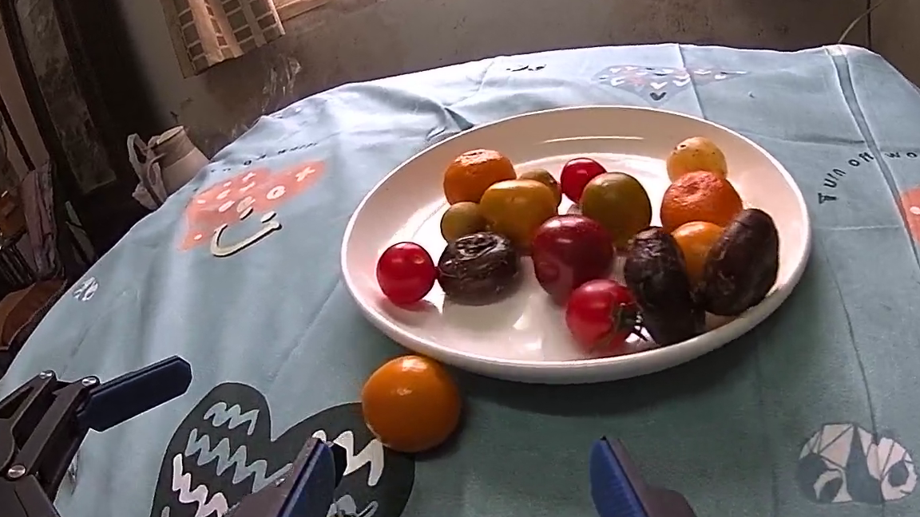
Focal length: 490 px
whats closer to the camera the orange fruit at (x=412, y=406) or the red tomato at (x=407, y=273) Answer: orange fruit
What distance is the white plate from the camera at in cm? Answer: 22.4
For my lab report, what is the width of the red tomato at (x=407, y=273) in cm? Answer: 3.0
